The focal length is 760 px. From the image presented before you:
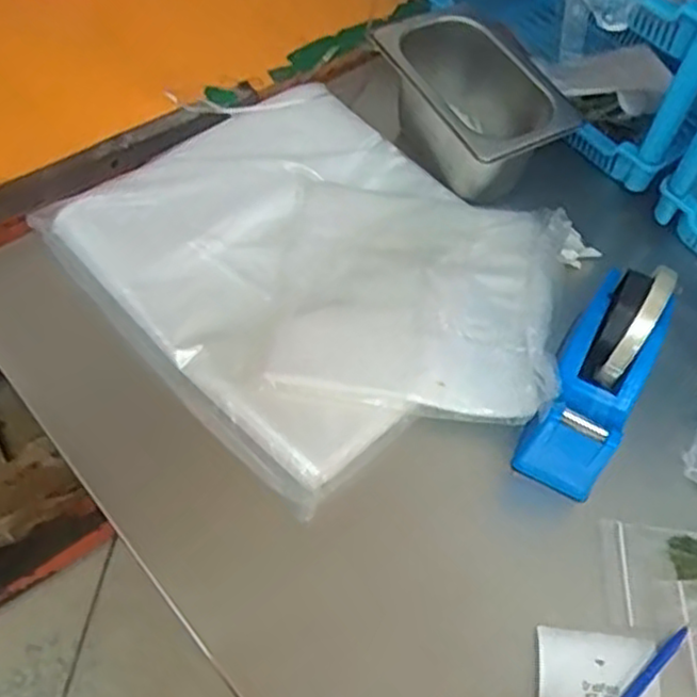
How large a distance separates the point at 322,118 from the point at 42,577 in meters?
0.936

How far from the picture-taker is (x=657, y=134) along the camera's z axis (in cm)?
62.4

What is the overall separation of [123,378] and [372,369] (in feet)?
0.613

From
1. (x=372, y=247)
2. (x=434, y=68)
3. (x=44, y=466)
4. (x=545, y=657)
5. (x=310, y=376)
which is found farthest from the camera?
(x=44, y=466)

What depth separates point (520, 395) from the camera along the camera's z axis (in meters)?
0.532

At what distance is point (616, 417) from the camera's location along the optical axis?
52.1 centimetres

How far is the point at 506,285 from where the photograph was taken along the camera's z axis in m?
0.578

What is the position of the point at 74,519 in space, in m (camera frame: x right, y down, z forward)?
(-0.456, 0.285, 1.273)

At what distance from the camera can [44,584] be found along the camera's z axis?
125.1 cm

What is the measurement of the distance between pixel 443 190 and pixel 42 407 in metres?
0.377

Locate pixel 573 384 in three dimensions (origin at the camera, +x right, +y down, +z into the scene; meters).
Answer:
(0.159, 0.025, 0.526)

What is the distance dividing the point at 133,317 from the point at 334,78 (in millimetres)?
343

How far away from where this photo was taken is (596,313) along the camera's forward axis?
0.535 metres

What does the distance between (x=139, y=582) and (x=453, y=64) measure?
963 millimetres

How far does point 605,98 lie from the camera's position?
698 millimetres

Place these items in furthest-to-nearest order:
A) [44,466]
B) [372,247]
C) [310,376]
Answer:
[44,466] → [372,247] → [310,376]

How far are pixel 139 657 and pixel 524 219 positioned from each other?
0.973m

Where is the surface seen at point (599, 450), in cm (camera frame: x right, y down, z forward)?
(16.8, 6.8, 50.0)

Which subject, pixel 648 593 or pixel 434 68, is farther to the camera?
pixel 434 68

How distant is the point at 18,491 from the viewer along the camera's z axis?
120.9 centimetres

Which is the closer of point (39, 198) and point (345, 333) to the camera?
point (345, 333)

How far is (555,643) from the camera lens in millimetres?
481

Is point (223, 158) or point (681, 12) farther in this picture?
point (223, 158)
